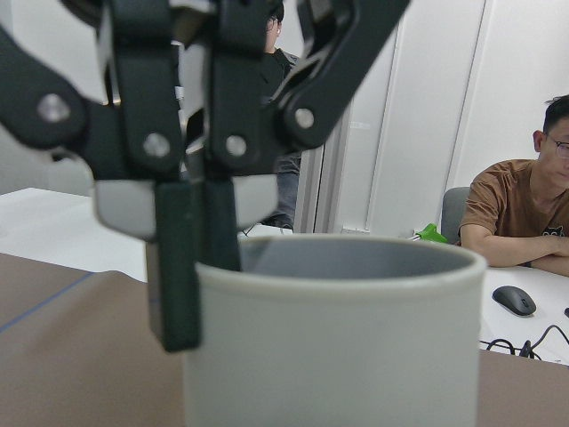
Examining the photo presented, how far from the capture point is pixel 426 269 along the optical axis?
0.154 m

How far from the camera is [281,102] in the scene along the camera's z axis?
4.39 inches

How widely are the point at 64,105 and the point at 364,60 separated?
0.251ft

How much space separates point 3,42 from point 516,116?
2599mm

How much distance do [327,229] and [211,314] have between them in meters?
0.516

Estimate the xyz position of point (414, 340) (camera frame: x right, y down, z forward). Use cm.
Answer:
(2.9, 2.9, 9.4)

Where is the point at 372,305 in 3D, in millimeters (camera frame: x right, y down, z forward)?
(19, 20, 90)

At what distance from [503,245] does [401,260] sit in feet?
3.898

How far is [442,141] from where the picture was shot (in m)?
2.365

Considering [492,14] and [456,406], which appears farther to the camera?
[492,14]

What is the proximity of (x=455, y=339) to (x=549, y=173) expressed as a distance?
1335 millimetres

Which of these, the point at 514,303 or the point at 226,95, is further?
the point at 514,303

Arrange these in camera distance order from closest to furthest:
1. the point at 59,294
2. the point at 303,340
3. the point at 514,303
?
1. the point at 303,340
2. the point at 59,294
3. the point at 514,303

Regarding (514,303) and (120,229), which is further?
(514,303)

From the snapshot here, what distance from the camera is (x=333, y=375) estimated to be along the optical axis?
0.301 ft

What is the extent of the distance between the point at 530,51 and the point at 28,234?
2429 mm

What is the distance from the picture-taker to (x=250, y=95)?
0.105 metres

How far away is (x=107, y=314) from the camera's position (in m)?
0.625

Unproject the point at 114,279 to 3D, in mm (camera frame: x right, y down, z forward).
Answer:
(-300, 119, 721)

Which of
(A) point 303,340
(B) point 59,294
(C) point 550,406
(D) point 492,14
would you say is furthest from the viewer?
(D) point 492,14

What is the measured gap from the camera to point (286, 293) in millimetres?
90

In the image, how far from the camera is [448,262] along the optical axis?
0.142 metres

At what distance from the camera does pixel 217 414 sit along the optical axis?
10.2cm
